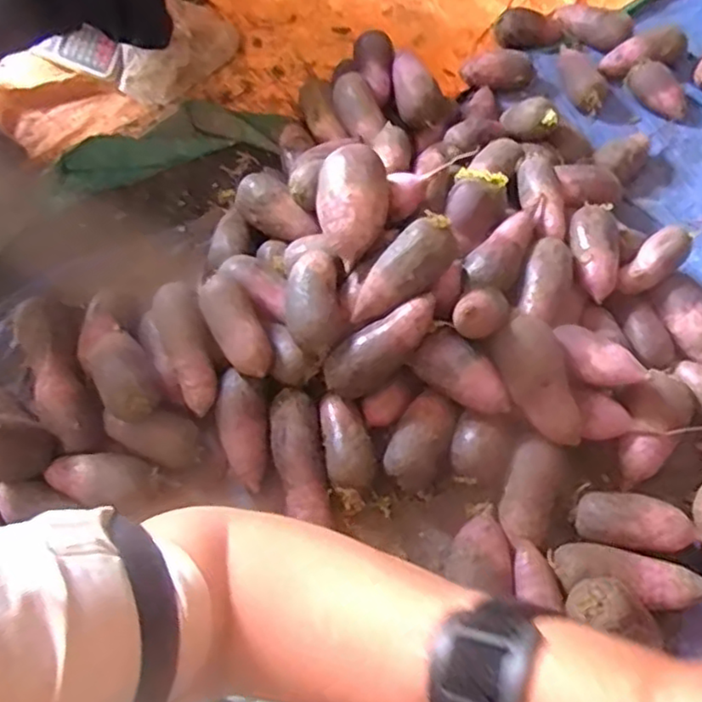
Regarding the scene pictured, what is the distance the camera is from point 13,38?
1.005 m

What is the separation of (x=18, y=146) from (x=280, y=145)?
468mm

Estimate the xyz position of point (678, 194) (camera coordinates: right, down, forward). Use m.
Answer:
(0.557, -0.266, 1.118)

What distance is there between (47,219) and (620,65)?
1.055 metres

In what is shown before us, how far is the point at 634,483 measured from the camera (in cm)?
84.2

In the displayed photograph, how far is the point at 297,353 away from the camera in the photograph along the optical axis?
2.867 feet

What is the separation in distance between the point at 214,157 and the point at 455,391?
0.610 metres

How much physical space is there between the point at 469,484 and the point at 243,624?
24.10 inches

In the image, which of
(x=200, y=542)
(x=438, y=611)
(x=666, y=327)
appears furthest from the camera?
(x=666, y=327)

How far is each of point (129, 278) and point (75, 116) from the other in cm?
38.9

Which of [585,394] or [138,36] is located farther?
[138,36]

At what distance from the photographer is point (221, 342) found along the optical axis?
0.852m

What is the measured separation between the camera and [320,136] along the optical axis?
111.1cm

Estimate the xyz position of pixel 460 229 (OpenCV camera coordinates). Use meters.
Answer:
(0.152, -0.169, 0.917)

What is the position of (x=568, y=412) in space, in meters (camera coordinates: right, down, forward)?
(0.260, 0.074, 0.787)

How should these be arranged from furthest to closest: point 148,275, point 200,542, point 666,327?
point 148,275, point 666,327, point 200,542

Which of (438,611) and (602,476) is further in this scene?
(602,476)

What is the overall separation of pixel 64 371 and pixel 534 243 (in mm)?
662

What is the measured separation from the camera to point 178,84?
1199 mm

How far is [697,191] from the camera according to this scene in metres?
1.133

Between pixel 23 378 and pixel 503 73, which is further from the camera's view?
pixel 503 73

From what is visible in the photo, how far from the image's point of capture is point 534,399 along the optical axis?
80.6cm

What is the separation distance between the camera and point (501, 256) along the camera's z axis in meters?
0.894
